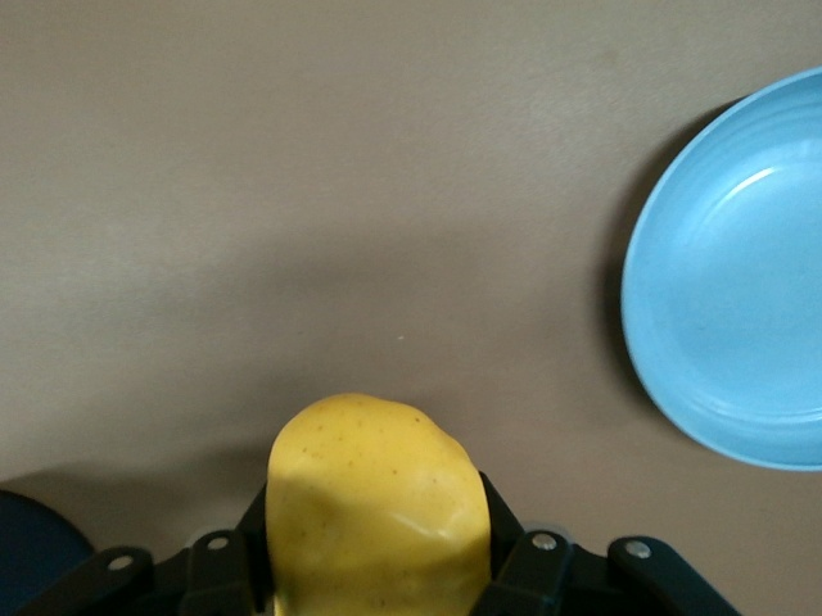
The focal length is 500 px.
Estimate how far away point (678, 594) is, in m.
0.092
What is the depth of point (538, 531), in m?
0.116
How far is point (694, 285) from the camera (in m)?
0.255
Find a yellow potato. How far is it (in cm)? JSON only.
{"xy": [378, 520], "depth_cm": 11.3}
